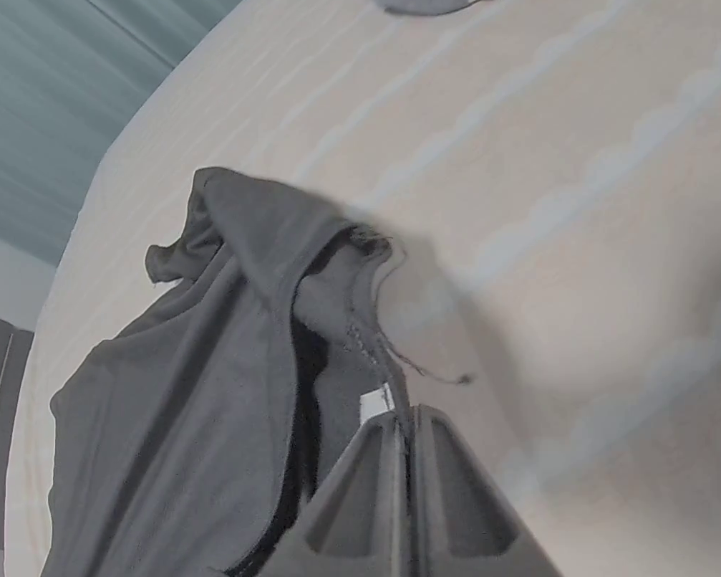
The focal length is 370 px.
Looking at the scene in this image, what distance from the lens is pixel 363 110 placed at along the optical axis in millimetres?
239

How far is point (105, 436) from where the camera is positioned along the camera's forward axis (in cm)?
30.0

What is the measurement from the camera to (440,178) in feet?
0.583

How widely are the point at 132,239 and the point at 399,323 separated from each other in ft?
1.466

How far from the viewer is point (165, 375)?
25.5cm

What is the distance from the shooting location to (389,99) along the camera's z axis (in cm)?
22.6

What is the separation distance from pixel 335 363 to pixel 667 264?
0.138m

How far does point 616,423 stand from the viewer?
0.335 ft

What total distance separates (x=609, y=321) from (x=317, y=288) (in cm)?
11.5

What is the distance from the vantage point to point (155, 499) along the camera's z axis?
216mm

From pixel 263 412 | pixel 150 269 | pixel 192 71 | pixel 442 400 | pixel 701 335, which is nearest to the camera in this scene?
pixel 701 335

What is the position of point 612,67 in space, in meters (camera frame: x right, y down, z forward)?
(0.121, -0.102, 0.132)

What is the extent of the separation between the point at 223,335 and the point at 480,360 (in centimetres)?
16.0

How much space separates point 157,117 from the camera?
742mm

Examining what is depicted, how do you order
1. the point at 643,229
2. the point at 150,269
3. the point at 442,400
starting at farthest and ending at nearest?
1. the point at 150,269
2. the point at 442,400
3. the point at 643,229

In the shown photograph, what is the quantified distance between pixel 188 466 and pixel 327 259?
0.157m

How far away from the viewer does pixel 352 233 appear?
0.163 m

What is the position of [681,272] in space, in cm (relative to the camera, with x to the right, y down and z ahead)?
(10.8, -0.1, 9.9)

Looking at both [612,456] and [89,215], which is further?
[89,215]

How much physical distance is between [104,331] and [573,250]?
1.606ft

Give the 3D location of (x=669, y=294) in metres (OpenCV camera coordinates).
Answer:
(0.103, 0.006, 0.101)

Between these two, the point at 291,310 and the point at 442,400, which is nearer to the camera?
the point at 442,400

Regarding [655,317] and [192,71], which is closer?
[655,317]
